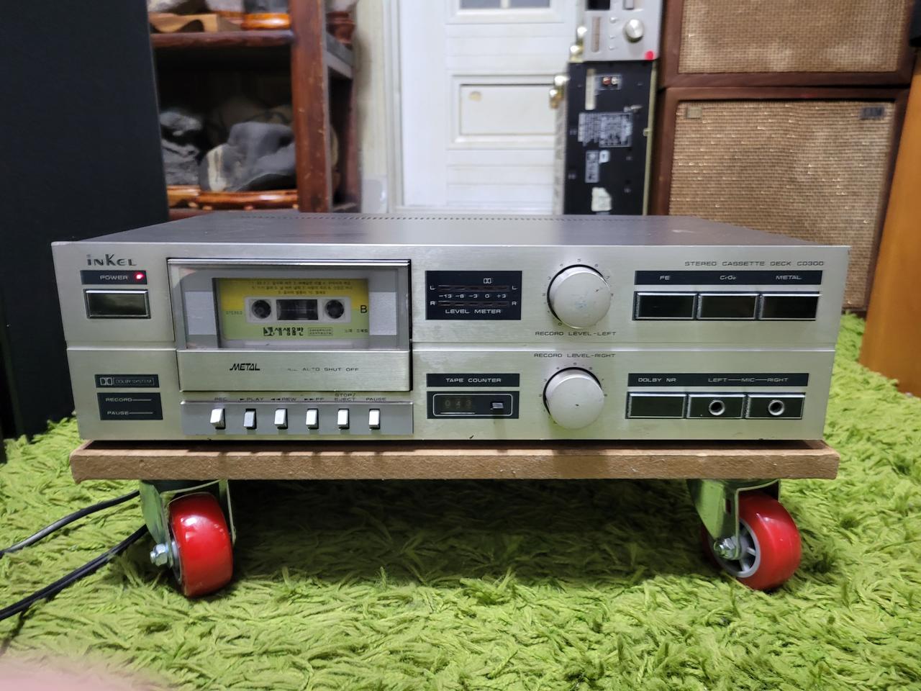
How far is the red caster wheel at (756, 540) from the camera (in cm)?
45.2
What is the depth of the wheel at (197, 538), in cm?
44.2
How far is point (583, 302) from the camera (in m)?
0.37
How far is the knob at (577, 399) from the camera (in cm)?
39.6
